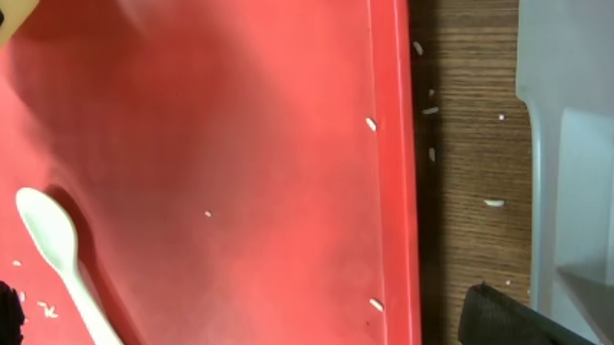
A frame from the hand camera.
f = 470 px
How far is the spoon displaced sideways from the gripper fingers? 11.3 centimetres to the left.
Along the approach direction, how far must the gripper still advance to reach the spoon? 15.6 centimetres.
